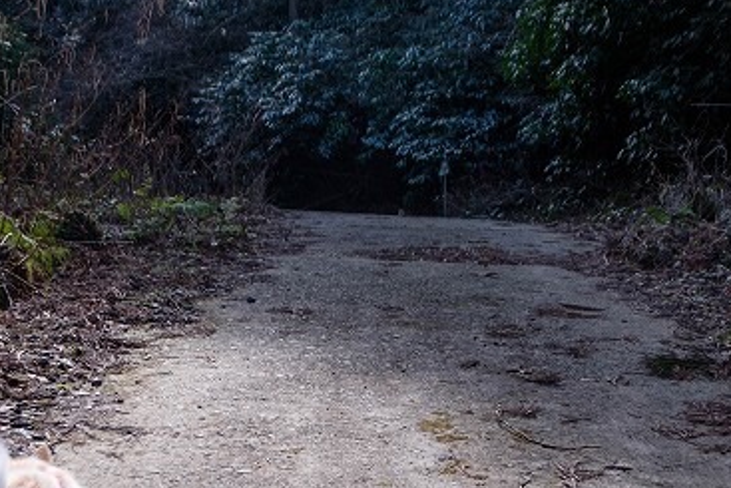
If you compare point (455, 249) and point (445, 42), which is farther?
point (445, 42)

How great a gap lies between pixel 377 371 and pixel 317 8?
2173 cm

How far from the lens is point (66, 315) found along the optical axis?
5.71 meters

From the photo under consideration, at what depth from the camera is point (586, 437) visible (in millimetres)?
3940

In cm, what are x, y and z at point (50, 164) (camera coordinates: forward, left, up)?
(805, 278, 69)

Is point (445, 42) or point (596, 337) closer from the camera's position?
point (596, 337)

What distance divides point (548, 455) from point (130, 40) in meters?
21.8

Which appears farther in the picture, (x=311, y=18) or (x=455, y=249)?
(x=311, y=18)

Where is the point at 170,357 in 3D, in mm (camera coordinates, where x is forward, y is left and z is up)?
(5131, 1126, -658)

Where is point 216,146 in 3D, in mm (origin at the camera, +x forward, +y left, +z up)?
(19757, 3222, 2054)

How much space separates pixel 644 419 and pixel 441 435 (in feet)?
3.33

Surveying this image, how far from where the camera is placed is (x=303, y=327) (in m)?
6.02

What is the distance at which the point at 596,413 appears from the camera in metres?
4.27

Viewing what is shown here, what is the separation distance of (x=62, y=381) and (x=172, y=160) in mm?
9249

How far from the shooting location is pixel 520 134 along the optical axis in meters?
16.9

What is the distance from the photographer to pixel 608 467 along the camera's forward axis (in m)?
3.60

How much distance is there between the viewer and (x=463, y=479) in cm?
344

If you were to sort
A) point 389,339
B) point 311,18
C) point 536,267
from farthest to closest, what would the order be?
1. point 311,18
2. point 536,267
3. point 389,339

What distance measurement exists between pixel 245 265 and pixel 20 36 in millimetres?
3332

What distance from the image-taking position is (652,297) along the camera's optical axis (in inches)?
280

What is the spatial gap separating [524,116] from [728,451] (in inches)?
555

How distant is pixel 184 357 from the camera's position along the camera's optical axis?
16.9ft

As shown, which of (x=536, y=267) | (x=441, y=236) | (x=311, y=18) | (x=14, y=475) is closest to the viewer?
(x=14, y=475)
